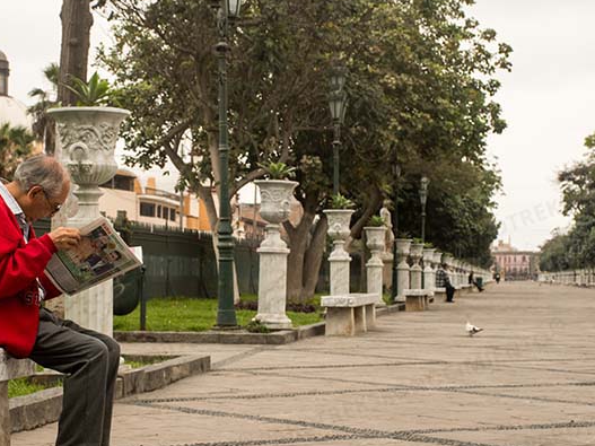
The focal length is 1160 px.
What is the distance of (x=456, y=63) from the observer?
37.2 metres

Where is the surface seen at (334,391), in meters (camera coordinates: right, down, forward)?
(0.32, 1.43, 9.89)

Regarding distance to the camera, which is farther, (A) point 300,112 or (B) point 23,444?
(A) point 300,112

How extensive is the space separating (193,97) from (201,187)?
109 inches

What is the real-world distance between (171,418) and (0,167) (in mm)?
41924

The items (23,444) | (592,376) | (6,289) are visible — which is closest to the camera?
(6,289)

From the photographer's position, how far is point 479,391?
32.8ft

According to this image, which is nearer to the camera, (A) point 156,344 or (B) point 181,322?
(A) point 156,344

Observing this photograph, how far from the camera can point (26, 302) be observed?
525cm

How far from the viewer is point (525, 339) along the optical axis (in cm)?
1849

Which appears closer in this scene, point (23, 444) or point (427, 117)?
point (23, 444)

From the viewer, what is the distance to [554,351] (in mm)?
15311

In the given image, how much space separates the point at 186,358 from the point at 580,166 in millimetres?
72494

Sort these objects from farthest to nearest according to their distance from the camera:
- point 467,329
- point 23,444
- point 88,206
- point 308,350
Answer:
point 467,329 > point 308,350 > point 88,206 > point 23,444

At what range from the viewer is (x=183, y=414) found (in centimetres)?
816

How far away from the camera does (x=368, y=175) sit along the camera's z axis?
113ft

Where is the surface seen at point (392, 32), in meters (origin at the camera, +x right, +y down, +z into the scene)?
(2.55, -5.13, 31.41)

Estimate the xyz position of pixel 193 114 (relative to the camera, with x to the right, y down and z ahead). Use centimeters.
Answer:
(-267, -279, 2980)

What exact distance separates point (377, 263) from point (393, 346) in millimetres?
10758

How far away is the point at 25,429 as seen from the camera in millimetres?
7260

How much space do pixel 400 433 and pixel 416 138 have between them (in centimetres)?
2696

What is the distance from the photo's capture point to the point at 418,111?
3294 centimetres

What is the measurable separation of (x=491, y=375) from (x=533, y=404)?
264 cm
